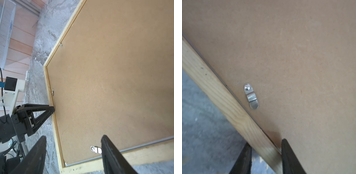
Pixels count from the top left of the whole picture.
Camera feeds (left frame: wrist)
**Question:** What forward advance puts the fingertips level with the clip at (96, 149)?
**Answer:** 4.6 centimeters along the approach axis.

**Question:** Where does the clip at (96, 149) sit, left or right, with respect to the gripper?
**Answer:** Looks like right.

